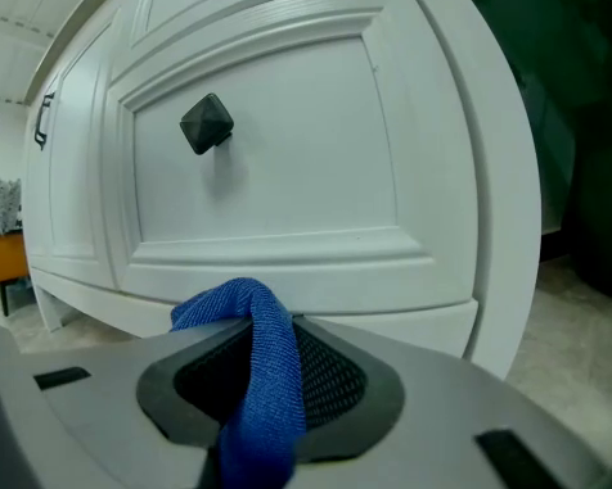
1. Work out how far the spot at pixel x=297, y=118 is from the spot at pixel x=248, y=66. Answer in millimeters.
~55 millimeters
2. Estimate the real-world distance between the spot at pixel x=278, y=312 and the spot at pixel x=387, y=221. Answer in millimeters.
~78 millimeters
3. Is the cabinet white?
Yes, it's white.
4. How far would I have to move to get from the cloth seen at x=264, y=380 to the spot at pixel x=216, y=207 in a straight line in millimeters?
~107 millimeters
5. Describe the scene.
A gripper holds a blue piece of fabric in front of white furniture with raised panels. One panel has a dark, faceted knob, and a dark handle is on another panel to the left. Part of an orange object with a dark leg shows at the left edge, and the right side is dark with a pale floor below.
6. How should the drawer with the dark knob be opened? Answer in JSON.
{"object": "drawer", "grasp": "dark knob", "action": "grip the knob firmly and pull straight outward", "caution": "keep the path in front clear"}
7. Quick one: the cloth seen at x=264, y=380 or the spot at pixel x=216, y=207, which is farther out from the camera?
the spot at pixel x=216, y=207
